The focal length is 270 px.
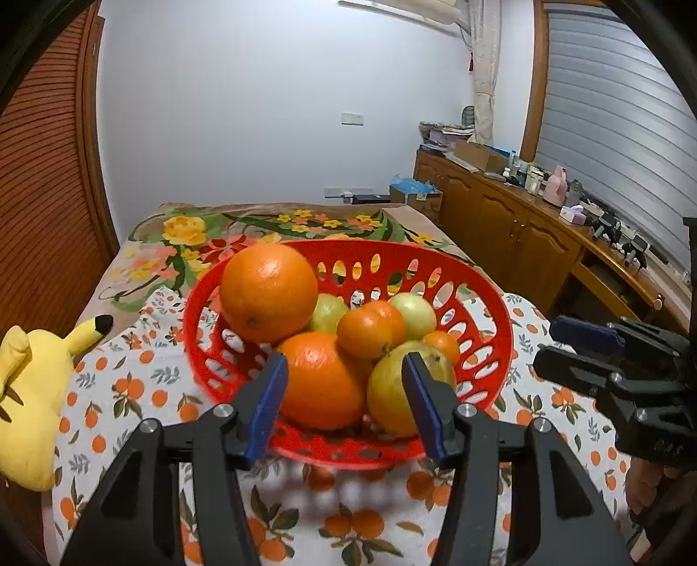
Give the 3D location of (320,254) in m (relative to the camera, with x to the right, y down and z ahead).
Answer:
(-0.028, -0.038, 0.291)

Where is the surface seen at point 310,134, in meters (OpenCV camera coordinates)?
(-0.267, -1.131, 1.716)

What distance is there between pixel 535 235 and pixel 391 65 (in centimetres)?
158.6

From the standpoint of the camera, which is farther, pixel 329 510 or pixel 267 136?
pixel 267 136

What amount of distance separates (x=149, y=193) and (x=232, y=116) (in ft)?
2.843

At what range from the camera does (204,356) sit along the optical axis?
159mm

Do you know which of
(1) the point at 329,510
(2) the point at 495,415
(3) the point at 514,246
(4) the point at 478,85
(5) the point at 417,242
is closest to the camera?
(1) the point at 329,510

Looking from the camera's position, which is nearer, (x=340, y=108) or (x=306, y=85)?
(x=306, y=85)

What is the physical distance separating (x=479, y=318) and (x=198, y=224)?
1.106 metres

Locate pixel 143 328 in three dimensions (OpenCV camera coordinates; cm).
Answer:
(-44.6, 8.5, 46.0)

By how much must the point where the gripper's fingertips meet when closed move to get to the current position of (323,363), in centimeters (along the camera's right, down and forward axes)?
(-1.5, 1.4, 4.1)

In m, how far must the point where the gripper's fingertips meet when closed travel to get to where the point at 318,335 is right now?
0.064

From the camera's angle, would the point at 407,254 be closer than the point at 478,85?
Yes

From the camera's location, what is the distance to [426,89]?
1648mm

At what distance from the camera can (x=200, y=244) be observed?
945 mm

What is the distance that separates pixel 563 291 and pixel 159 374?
151.4 centimetres

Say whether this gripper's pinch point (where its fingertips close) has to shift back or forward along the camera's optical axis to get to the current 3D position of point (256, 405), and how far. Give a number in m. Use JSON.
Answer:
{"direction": "back", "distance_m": 0.051}

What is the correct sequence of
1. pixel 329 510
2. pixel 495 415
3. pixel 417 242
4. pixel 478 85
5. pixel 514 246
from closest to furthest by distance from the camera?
1. pixel 329 510
2. pixel 495 415
3. pixel 417 242
4. pixel 514 246
5. pixel 478 85

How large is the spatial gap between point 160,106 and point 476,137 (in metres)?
2.326

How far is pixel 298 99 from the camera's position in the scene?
1511 mm

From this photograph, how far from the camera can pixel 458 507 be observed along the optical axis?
4.2 centimetres

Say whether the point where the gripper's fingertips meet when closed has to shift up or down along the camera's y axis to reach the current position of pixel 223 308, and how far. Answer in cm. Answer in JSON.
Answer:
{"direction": "up", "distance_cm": 2.1}

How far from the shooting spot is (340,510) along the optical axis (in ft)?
0.501

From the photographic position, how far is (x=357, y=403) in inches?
6.78

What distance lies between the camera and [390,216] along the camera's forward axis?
1290mm

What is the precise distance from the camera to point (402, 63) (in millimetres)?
1472

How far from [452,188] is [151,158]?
2.201 meters
